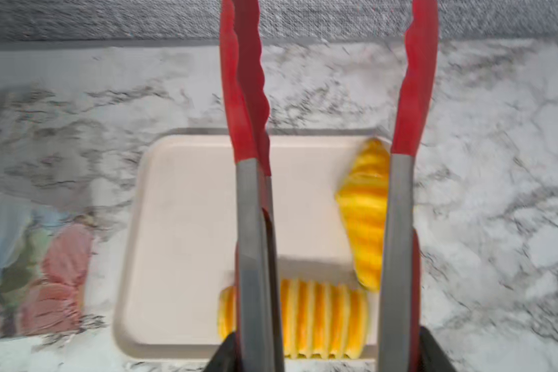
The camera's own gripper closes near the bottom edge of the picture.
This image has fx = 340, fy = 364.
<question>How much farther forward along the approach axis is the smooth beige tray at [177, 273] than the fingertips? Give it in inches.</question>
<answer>The along-axis distance from the fingertips to the smooth beige tray at [177, 273] works out to 8.3 in.</answer>
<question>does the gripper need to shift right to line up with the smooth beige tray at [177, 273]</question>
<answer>No.</answer>
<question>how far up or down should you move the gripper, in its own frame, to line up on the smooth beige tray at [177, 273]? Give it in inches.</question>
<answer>In gripper coordinates, the vertical correction needed to align with the smooth beige tray at [177, 273] is 6.9 in down.</answer>
